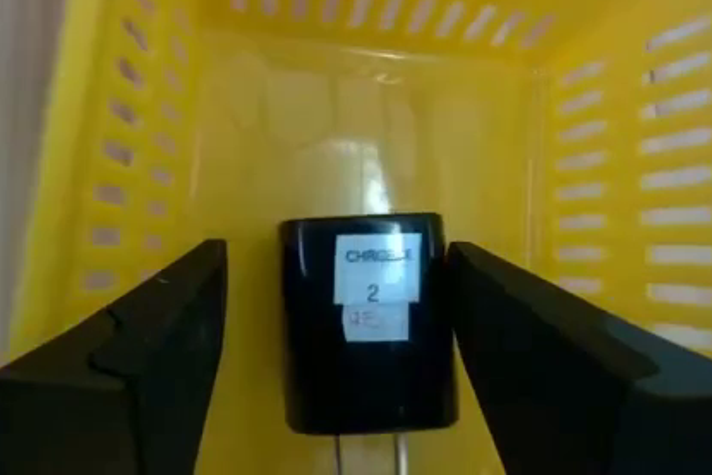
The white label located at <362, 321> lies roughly 1.4cm from the fingertips.
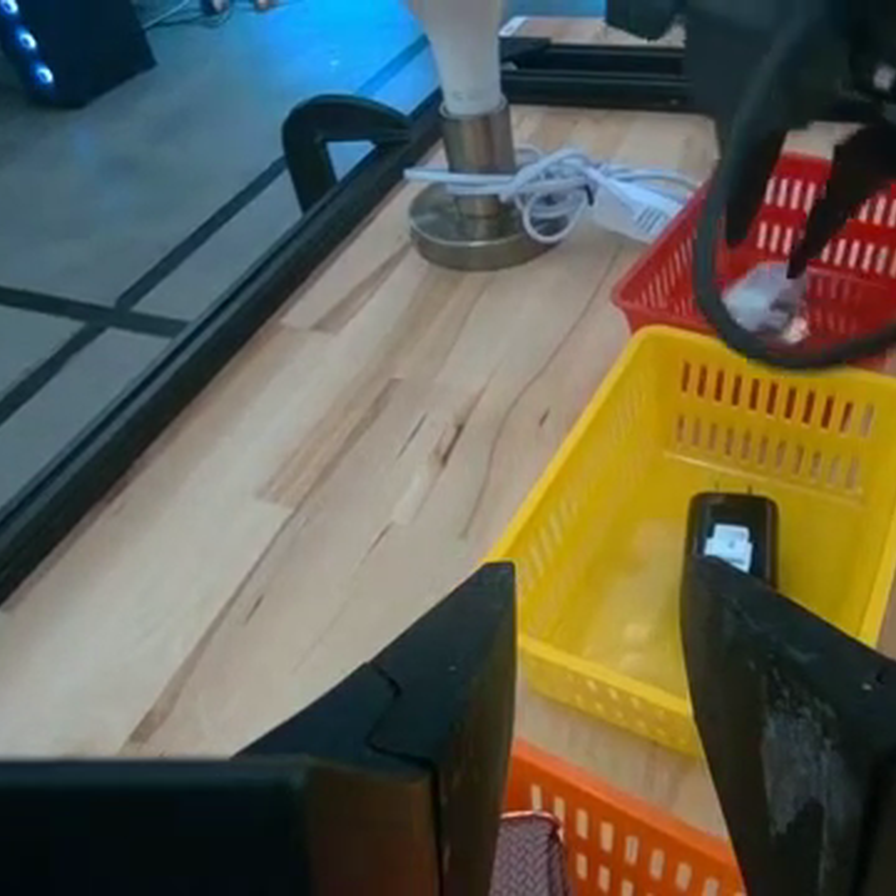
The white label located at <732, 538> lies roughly 17.5cm from the fingertips.
